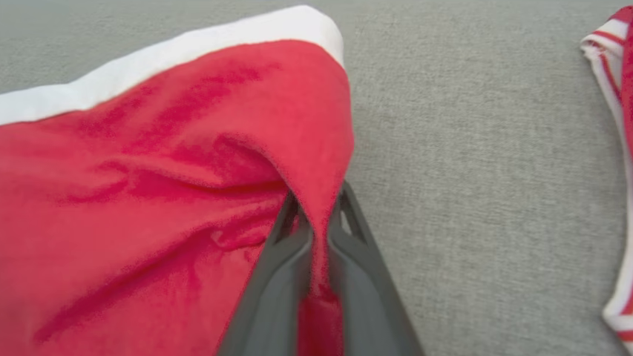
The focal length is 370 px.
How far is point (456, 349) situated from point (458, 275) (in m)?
0.03

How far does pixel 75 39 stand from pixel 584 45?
344 mm

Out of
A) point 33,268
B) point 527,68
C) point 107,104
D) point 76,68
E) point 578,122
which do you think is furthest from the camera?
point 76,68

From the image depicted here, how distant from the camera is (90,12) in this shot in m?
0.30

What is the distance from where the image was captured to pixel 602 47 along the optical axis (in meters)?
0.19

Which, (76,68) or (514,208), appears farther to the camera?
(76,68)

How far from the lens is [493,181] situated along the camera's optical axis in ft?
0.51

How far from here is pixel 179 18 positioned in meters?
0.27

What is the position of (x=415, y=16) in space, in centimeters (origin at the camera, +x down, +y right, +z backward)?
(-10.4, 6.4, -23.2)

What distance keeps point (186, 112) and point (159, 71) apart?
0.076 ft

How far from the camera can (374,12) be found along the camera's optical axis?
0.24 m

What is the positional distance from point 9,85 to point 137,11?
11.0cm

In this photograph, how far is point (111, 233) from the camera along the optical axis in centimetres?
12.3

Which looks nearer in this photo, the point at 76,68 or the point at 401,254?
the point at 401,254

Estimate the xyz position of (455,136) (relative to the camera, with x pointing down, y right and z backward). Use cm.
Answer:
(-1.9, 6.4, -17.1)

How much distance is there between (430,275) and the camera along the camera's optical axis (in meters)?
0.14

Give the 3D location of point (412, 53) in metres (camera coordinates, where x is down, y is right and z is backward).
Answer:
(-0.072, 0.055, -0.209)

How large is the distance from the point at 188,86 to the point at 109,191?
0.05 meters

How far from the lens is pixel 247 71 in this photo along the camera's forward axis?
0.12m

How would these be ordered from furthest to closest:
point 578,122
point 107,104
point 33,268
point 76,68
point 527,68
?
point 76,68, point 527,68, point 578,122, point 107,104, point 33,268

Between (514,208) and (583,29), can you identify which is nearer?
(514,208)

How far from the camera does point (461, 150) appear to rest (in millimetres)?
165

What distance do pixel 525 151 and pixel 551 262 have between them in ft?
0.17
